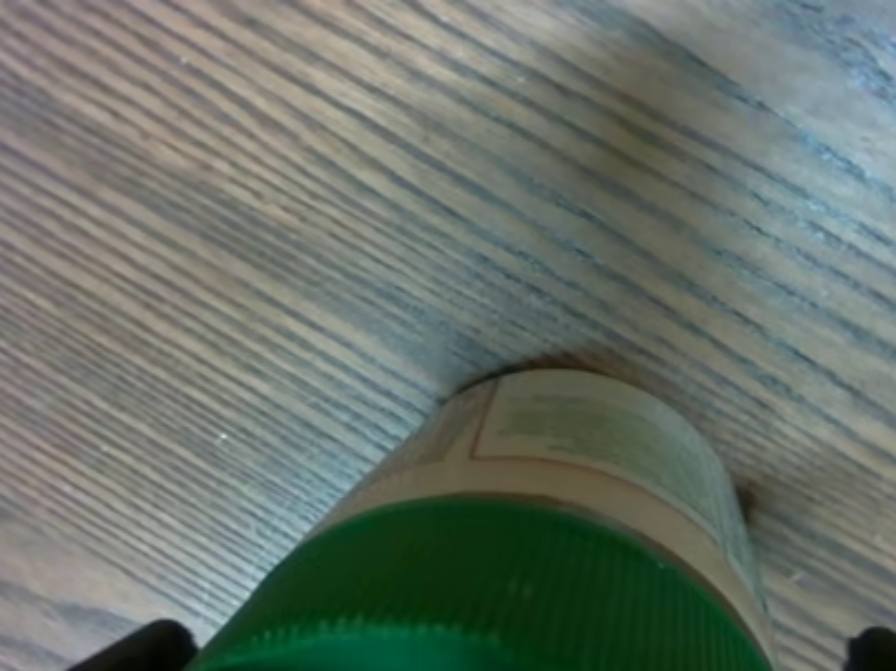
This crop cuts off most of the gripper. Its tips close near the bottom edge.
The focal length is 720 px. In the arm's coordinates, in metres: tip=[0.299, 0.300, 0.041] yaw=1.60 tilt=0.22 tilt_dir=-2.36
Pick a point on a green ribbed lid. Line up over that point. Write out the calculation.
Green ribbed lid: pixel (472, 654)
Going straight down, the gripper lands at: (564, 509)
Offset right in the picture ≈ 0.002 m
Offset up in the picture ≈ 0.027 m (measured in the arm's xy plane; from this camera angle, the point appears below the landing spot)
Picture right, in the arm's axes = (cos(yaw), sin(yaw)) = (cos(1.60), sin(1.60)) = (-0.029, 1.000)
Picture up, in the arm's axes = (-sin(yaw), cos(yaw)) = (-1.000, -0.029)
Move = offset right × picture right + offset up × picture up = 0.002 × (-0.029, 1.000) + 0.027 × (-1.000, -0.029) = (-0.027, 0.001) m
New position = tip + move = (0.299, 0.300) + (-0.027, 0.001) = (0.272, 0.301) m
Distance to move = √((-0.027)² + 0.001²) = 0.027 m
Lined up already (within 0.02 m)? 0.027 ≥ 0.02, so no
